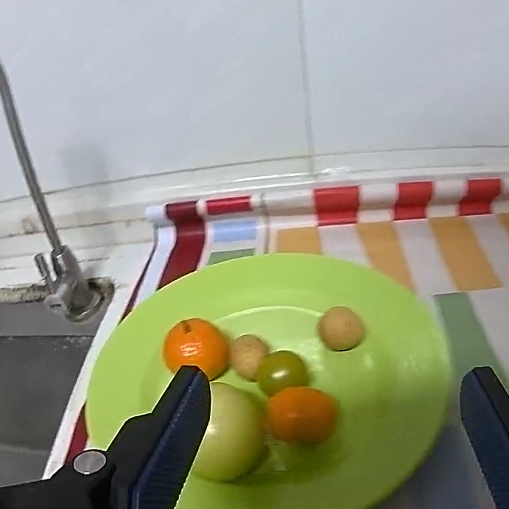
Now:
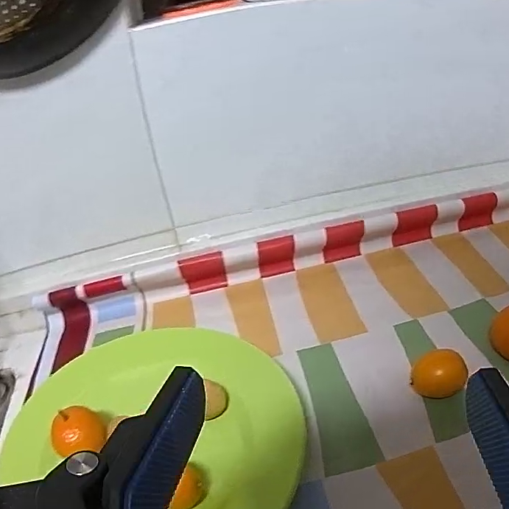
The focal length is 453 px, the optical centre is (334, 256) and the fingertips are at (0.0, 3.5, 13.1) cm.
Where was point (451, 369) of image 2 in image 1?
out of view
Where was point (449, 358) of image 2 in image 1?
out of view
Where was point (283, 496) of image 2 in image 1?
[423, 440]
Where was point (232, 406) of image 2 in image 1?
[368, 340]
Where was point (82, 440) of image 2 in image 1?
[203, 355]
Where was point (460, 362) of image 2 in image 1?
out of view
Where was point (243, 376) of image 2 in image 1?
[382, 311]
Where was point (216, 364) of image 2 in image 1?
[351, 296]
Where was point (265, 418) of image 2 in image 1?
[405, 357]
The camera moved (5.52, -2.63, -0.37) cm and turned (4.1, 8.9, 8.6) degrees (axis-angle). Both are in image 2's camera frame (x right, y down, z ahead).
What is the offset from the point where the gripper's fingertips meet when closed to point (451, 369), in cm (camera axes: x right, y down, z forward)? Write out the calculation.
In image 1: out of view, so can't triangulate
Depth by eye ≈ 27.9 cm
Right of the camera ≈ 7.5 cm
Down from the camera ≈ 7.2 cm
From the fingertips = (right, down, depth) − fingertips = (7.5, 7.2, 27.9) − (0.0, 3.5, 13.1) = (7.5, 3.7, 14.8) cm
Would closing now pinch that exact spot? no
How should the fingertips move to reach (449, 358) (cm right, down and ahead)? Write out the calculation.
In image 1: out of view, so can't triangulate
Depth by eye ≈ 28.3 cm
Right of the camera ≈ 7.5 cm
Down from the camera ≈ 6.6 cm
From the fingertips = (right, down, depth) − fingertips = (7.5, 6.6, 28.3) − (0.0, 3.5, 13.1) = (7.5, 3.1, 15.2) cm
Would closing now pinch that exact spot? no
